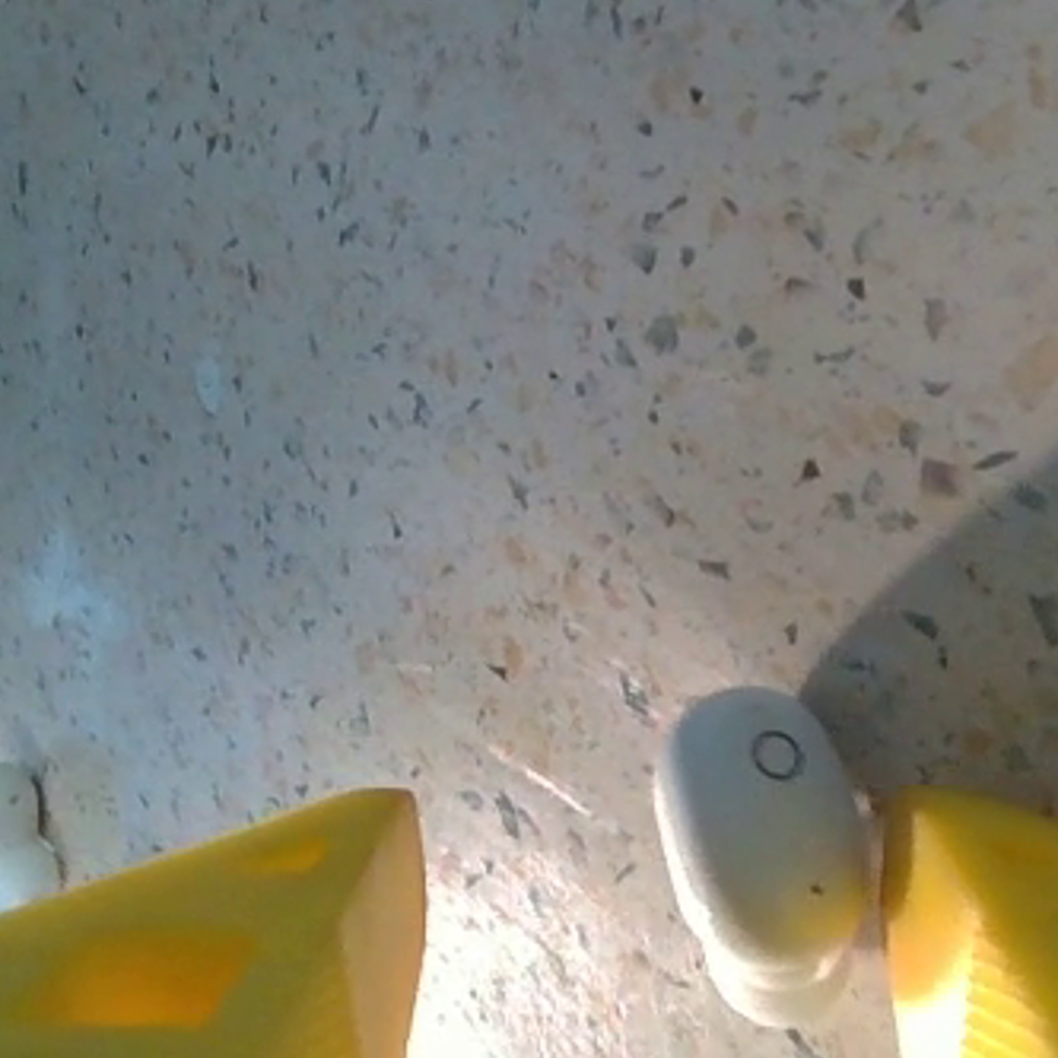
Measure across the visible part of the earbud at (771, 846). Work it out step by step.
Physical size ≈ 2.9 cm
Endpoints: (730, 691), (819, 1022)
Size in the image = √((819 - 730)² + (1022 - 691)²) = 343 px
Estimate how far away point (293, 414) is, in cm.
15.5
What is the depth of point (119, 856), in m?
0.209
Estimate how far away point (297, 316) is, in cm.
15.1
